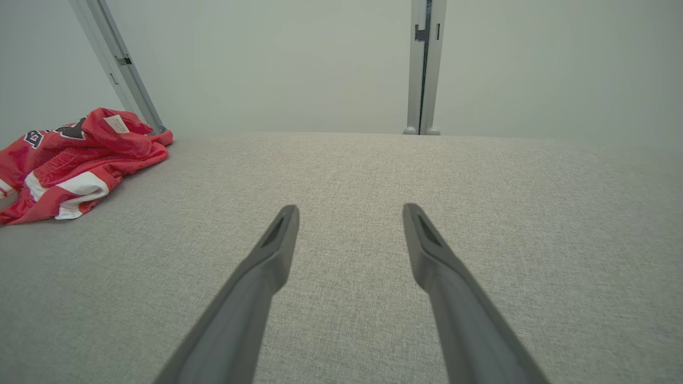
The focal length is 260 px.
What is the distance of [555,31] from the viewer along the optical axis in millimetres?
574

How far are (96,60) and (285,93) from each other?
0.59 meters

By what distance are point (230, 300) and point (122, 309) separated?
240mm

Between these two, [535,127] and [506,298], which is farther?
[535,127]

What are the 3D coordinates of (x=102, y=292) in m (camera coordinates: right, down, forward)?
(-0.226, 0.095, 0.238)

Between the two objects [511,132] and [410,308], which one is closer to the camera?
[410,308]

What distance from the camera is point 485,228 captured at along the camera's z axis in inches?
9.66

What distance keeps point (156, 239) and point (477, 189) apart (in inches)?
14.09

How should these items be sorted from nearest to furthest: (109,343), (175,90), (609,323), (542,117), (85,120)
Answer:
(609,323), (109,343), (85,120), (542,117), (175,90)

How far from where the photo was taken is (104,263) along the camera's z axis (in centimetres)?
26.3

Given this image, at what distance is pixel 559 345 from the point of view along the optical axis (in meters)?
0.16

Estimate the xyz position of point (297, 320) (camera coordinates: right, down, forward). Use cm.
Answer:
(-3.3, 9.7, 19.6)

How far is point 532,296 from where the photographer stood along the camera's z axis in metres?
0.19

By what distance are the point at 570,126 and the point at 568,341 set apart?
73.3 cm

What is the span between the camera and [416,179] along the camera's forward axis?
1.046 ft

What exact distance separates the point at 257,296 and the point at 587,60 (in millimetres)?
854

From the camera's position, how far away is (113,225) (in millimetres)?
309

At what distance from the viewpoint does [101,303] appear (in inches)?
9.04

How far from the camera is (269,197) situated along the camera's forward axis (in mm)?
317

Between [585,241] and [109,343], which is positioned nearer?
[109,343]

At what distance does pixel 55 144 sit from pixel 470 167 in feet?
1.89

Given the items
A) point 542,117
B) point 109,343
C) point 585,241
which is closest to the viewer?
point 109,343

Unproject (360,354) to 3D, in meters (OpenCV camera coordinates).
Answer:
(0.013, 0.110, 0.174)
